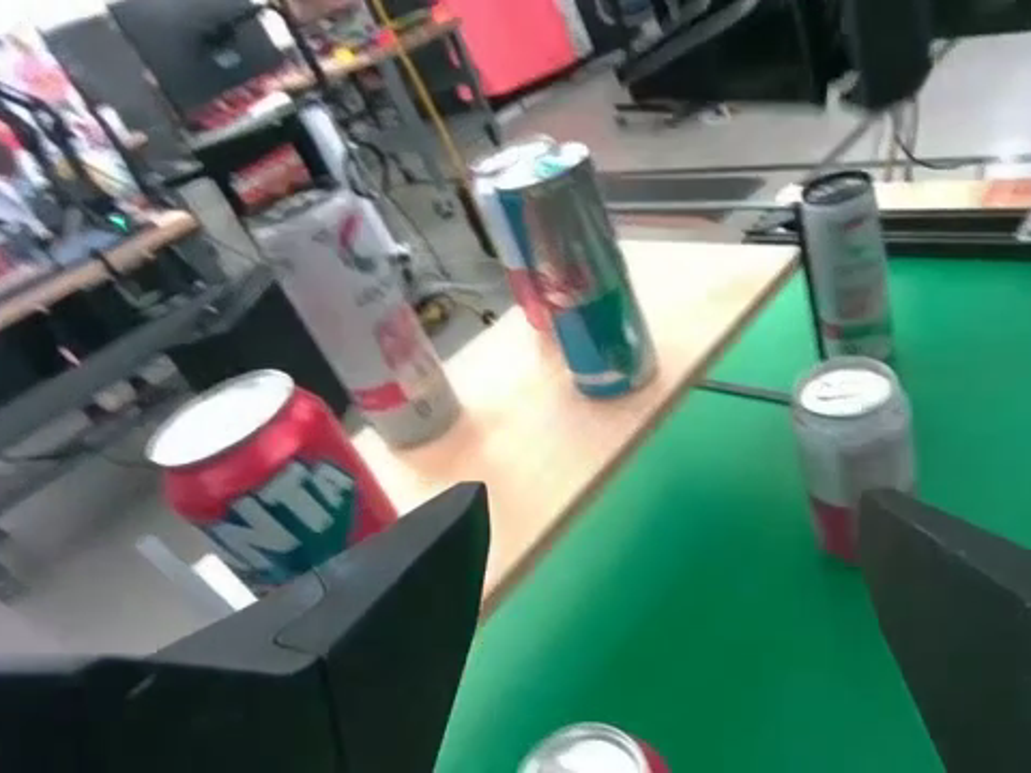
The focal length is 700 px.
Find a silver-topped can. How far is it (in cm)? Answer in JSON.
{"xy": [840, 213], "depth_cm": 51.0}
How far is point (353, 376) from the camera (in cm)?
40.3
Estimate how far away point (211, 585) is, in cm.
38.1
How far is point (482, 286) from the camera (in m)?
3.29
